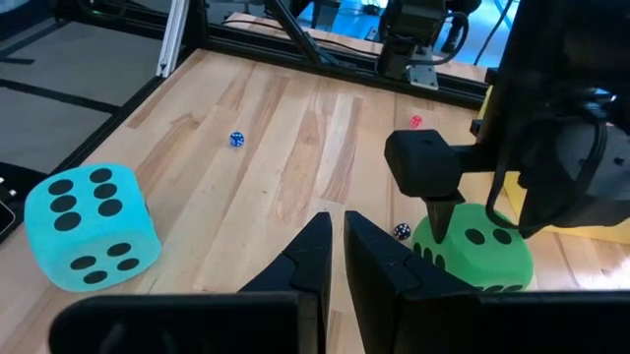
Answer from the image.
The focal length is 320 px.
After a horizontal flip of this frame, like a selfie preview, where would the teal die at (89, 224) appear: left or right?
right

Nudging the teal die at (89, 224) so it sits nearer the image's vertical centre line means moving it which way, right or left?
right

